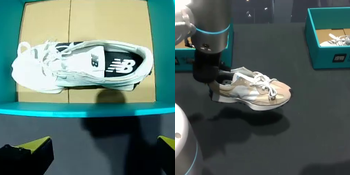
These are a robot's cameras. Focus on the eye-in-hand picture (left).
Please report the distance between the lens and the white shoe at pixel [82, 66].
Roughly 24.2 centimeters from the viewpoint.
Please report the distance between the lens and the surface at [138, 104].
Roughly 27.8 centimeters from the viewpoint.
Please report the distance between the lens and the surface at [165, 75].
Roughly 27.3 centimeters from the viewpoint.
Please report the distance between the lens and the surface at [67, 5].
Roughly 34.7 centimeters from the viewpoint.
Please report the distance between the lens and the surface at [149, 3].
Roughly 31.8 centimeters from the viewpoint.
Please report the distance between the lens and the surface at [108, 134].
Roughly 33.8 centimeters from the viewpoint.
